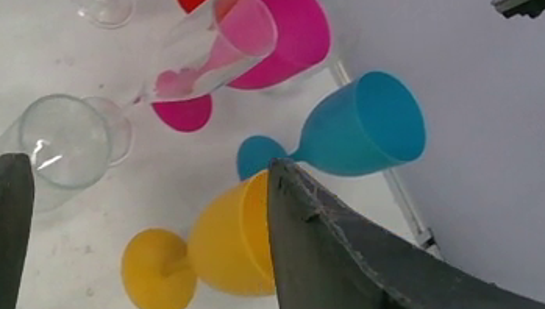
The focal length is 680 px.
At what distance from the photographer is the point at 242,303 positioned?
0.632 metres

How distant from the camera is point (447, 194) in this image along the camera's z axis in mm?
867

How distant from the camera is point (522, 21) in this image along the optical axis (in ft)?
2.451

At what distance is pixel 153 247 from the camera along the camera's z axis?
1.928 feet

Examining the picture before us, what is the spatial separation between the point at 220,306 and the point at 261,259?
0.591 feet

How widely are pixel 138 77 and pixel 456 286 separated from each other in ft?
1.897

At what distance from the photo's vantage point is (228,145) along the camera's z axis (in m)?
0.682

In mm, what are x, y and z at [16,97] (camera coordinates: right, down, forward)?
(-216, -47, 545)

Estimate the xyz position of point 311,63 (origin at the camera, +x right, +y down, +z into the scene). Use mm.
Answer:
(30, -75, 557)

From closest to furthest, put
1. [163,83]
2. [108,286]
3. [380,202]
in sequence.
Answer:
[163,83], [108,286], [380,202]

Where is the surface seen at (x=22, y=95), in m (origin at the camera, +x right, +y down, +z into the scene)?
(-0.212, -0.049, 0.550)

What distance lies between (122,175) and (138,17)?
171 millimetres

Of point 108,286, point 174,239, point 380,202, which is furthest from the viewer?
point 380,202

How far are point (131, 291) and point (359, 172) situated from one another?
217mm

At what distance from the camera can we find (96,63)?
1.995 feet

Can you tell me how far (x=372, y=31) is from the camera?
2.837 ft

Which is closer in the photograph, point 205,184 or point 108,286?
point 108,286

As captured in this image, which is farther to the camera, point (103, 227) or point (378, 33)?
point (378, 33)

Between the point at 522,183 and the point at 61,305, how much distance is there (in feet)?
1.736

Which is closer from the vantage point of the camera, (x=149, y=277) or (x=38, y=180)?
(x=38, y=180)

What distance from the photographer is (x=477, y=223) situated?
0.856 metres

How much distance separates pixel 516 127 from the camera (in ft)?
2.587

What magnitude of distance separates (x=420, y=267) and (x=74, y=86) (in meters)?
0.537
